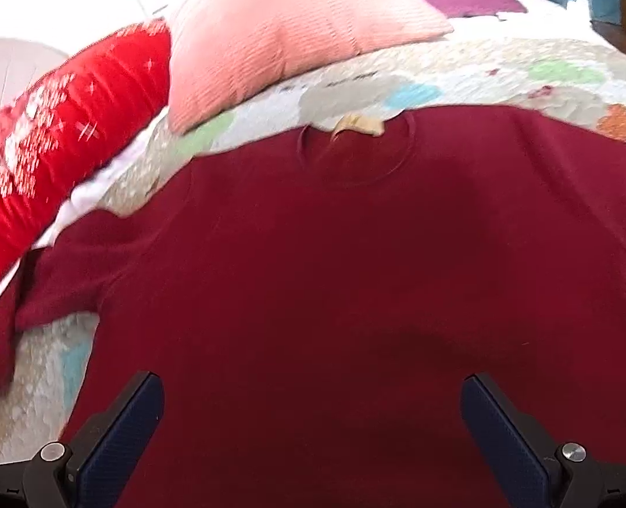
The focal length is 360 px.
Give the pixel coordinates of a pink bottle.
I don't see the pink bottle anywhere in the frame.

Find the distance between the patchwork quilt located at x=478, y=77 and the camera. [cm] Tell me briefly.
32 cm from the camera.

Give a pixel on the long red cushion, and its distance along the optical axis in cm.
x=42, y=176, 40 cm

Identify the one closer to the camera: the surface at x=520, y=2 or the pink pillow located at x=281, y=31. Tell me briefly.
Going with the pink pillow located at x=281, y=31.

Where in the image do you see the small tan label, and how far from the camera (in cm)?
x=359, y=126, 30 cm

